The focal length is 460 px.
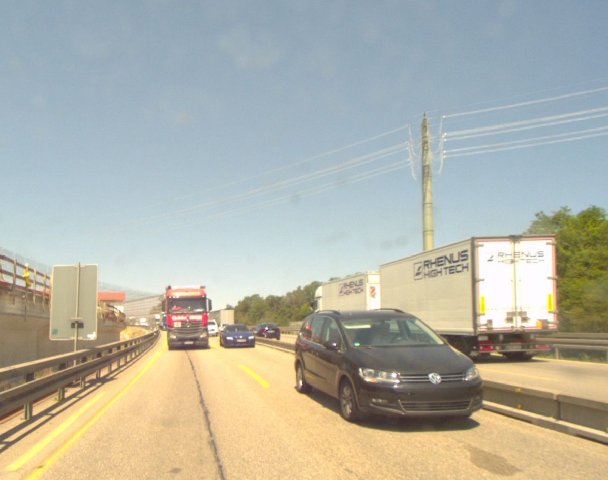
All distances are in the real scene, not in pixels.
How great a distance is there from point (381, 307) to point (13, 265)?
53.7 feet

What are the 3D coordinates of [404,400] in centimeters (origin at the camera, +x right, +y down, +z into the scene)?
(150, 250, 743)

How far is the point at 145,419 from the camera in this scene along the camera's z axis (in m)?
7.27

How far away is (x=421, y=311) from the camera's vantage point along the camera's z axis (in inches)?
759

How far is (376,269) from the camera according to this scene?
76.6ft

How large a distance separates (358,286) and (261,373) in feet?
39.8

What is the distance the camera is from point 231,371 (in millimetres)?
15142

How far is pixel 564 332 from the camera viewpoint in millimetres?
15195

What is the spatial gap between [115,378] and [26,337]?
10.8 m

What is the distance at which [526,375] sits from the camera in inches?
549

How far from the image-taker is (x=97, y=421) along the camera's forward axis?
7059 millimetres

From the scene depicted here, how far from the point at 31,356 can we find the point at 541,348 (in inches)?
865

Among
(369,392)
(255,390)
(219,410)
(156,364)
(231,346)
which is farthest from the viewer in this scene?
(231,346)

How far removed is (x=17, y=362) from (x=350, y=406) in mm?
18797

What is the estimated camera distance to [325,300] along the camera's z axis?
102 ft

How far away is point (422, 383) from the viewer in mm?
7353

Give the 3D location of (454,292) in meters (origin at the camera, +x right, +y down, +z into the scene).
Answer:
(4.80, 1.90, 17.23)

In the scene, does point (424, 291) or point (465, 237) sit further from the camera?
point (424, 291)

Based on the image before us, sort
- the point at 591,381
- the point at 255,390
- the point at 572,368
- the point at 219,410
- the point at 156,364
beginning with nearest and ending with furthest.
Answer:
the point at 219,410
the point at 255,390
the point at 591,381
the point at 572,368
the point at 156,364

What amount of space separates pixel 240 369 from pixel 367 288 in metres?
10.3

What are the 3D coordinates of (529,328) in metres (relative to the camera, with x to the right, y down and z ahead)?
(6.15, 2.68, 14.84)

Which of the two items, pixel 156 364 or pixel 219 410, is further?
pixel 156 364

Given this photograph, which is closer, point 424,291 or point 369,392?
point 369,392
